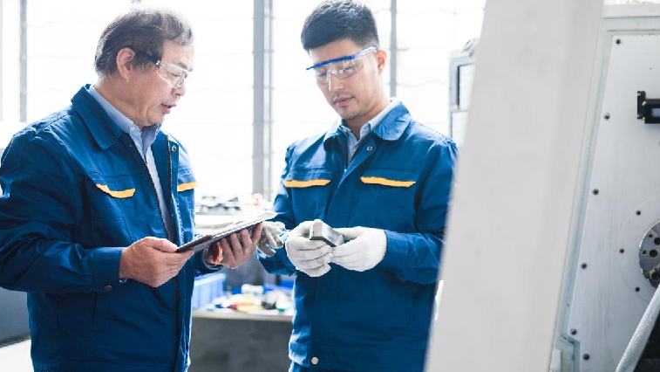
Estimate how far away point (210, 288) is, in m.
3.908
